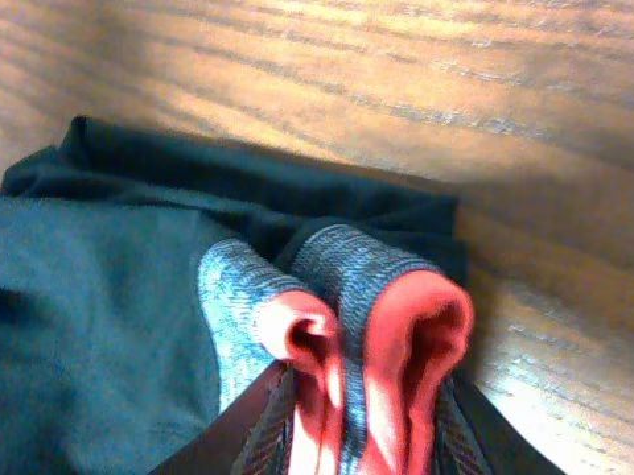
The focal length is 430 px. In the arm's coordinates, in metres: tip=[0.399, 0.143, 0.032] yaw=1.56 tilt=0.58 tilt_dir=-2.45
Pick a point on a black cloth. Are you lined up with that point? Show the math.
Black cloth: pixel (81, 367)
Spot straight below the gripper: (362, 392)
Error right in the image ≈ -0.129 m
Error up in the image ≈ -0.017 m, ignoring height (the point only appears above the landing spot because of the viewpoint)
Image right, in the arm's axes = (cos(yaw), sin(yaw)) = (cos(1.56), sin(1.56)) = (0.011, 1.000)
Image up, in the arm's axes = (-sin(yaw), cos(yaw)) = (-1.000, 0.011)
Move = error right · image right + error up · image up = -0.129 · (0.011, 1.000) + (-0.017) · (-1.000, 0.011) = (0.016, -0.129) m
New position = tip + move = (0.399, 0.143) + (0.016, -0.129) = (0.415, 0.014) m
Distance to move = √(0.016² + (-0.129)²) = 0.130 m
Lined up (within 0.02 m)? 0.130 ≥ 0.02, so no
